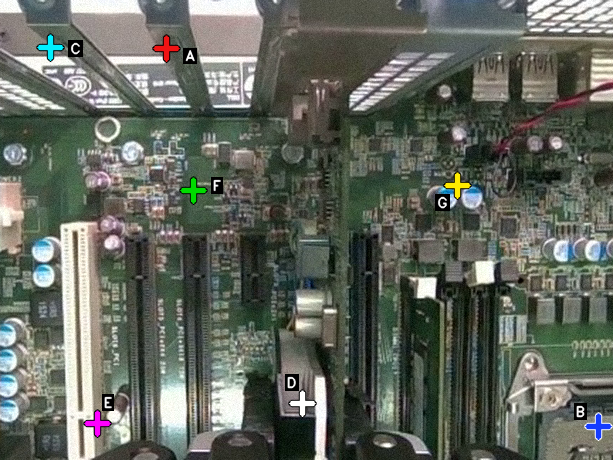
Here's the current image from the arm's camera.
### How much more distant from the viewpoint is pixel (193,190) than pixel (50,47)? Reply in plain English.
How much farther pixel (193,190) is than pixel (50,47) from the camera: 89 millimeters.

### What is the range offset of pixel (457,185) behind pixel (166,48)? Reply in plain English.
The depth offset of pixel (457,185) relative to pixel (166,48) is 103 millimeters.

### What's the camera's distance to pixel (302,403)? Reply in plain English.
The camera is separated from pixel (302,403) by 126 millimeters.

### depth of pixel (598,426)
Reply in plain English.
Pixel (598,426) appears at a camera distance of 226 millimeters.

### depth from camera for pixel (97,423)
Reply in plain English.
The distance between the lens and pixel (97,423) is 194 millimeters.

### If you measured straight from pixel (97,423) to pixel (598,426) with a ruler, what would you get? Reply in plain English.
The estimated distance from pixel (598,426) to pixel (97,423) is 192 millimeters.

